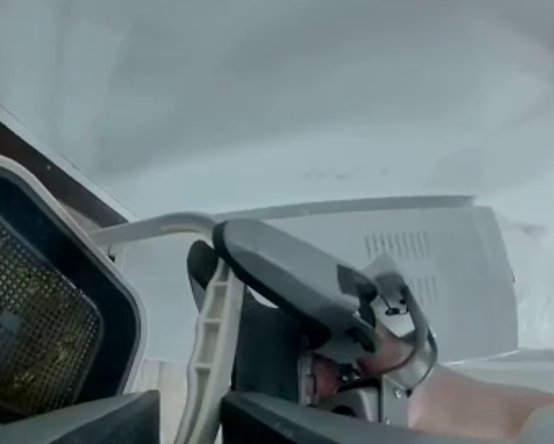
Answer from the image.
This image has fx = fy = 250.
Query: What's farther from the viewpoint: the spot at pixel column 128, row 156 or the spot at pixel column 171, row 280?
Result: the spot at pixel column 171, row 280
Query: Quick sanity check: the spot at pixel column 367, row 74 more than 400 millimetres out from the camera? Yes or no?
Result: no
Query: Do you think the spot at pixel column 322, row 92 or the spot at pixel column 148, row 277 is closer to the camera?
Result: the spot at pixel column 322, row 92
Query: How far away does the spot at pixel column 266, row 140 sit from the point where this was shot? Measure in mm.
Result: approximately 345 millimetres
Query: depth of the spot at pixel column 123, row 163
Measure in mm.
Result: approximately 337 millimetres
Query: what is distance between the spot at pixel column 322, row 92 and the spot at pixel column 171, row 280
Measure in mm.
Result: approximately 392 millimetres
